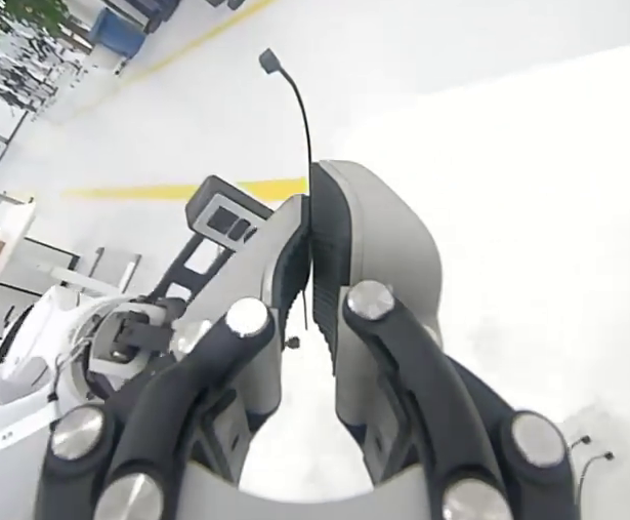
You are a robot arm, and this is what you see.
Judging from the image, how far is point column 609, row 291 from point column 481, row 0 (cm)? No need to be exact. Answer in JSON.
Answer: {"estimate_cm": 161}
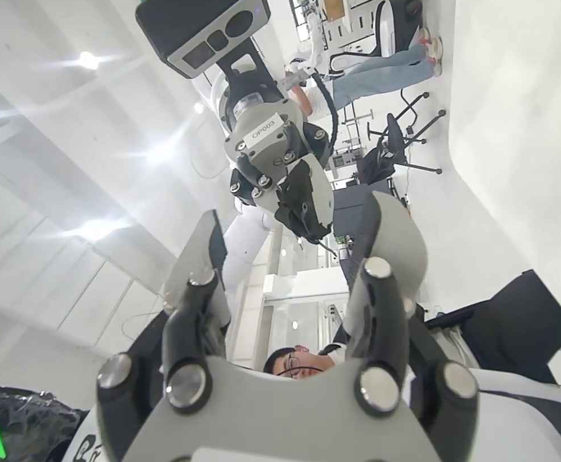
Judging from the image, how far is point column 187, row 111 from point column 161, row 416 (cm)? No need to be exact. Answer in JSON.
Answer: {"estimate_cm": 588}
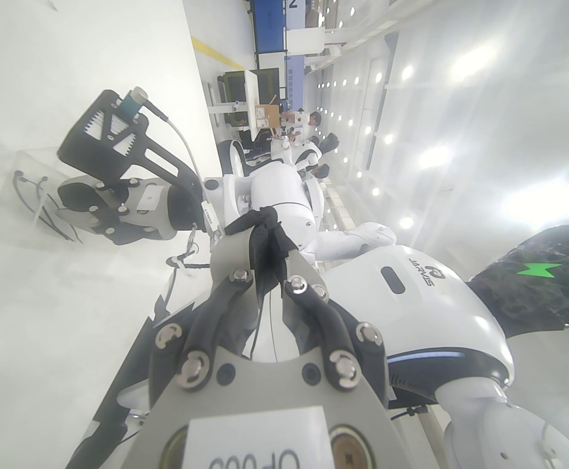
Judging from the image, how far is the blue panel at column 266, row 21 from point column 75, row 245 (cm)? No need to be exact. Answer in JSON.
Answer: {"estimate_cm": 612}
